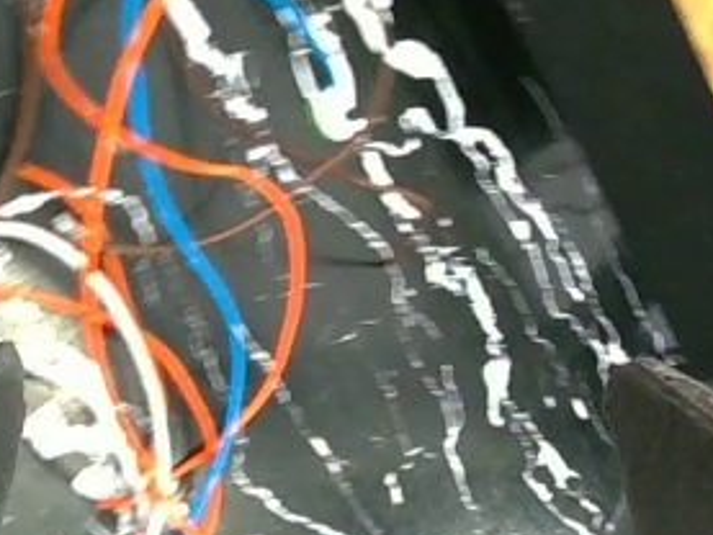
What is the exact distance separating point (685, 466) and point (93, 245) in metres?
0.145

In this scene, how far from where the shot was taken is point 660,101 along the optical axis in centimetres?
31.6

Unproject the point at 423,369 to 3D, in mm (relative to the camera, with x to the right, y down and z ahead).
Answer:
(20, 30, 296)

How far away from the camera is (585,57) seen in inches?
12.57

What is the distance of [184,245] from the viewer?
0.784ft

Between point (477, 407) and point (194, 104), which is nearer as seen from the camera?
point (194, 104)

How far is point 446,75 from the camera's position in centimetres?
33.6

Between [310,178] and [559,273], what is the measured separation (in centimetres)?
12.5

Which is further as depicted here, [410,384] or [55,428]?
[410,384]

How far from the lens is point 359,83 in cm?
30.0

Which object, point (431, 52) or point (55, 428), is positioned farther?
point (431, 52)

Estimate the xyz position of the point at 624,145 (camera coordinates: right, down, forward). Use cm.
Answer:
(8.8, -4.0, 33.1)

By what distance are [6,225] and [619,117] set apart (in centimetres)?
20.3

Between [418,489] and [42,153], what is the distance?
5.50 inches

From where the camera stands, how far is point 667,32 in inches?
11.91

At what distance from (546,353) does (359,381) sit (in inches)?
3.81

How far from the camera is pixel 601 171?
34.1cm

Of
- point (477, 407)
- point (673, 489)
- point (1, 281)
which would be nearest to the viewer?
point (673, 489)

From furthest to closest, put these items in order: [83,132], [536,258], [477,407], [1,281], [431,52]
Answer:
[536,258], [431,52], [477,407], [83,132], [1,281]

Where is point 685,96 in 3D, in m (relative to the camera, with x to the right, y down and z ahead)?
(0.102, -0.053, 0.311)

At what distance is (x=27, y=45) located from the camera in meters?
0.218

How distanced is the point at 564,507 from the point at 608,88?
13.8 centimetres

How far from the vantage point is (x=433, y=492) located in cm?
28.8
